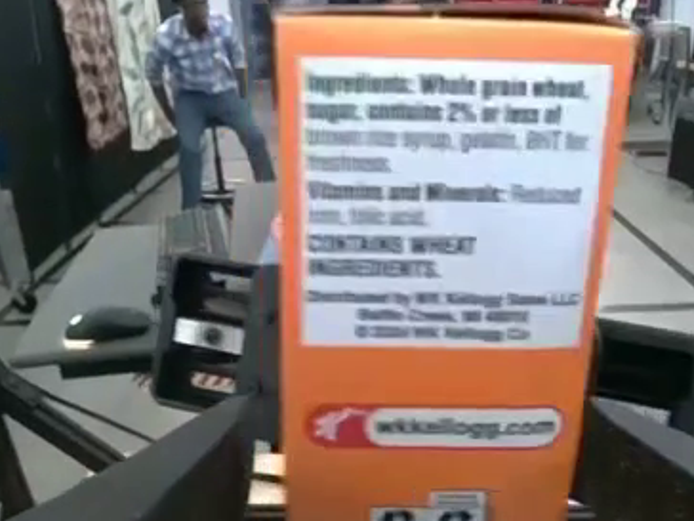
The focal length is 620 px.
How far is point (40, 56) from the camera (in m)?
3.274
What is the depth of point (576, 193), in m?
0.076
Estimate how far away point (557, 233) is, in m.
0.078
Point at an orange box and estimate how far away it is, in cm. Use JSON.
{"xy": [454, 105], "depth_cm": 7.3}
